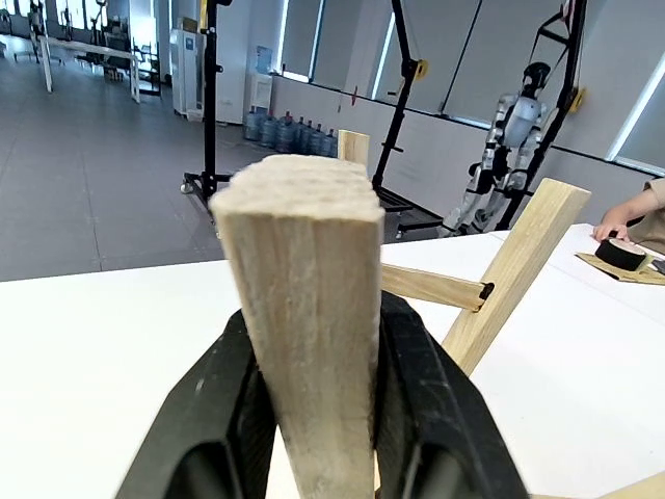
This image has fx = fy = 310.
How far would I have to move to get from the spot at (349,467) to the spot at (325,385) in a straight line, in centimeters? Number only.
3.2
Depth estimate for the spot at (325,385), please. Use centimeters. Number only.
6.5
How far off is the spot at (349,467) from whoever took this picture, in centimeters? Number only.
8.2
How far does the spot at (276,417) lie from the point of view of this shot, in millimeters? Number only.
73
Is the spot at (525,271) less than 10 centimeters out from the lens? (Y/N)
N
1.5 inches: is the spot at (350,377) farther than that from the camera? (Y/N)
Y
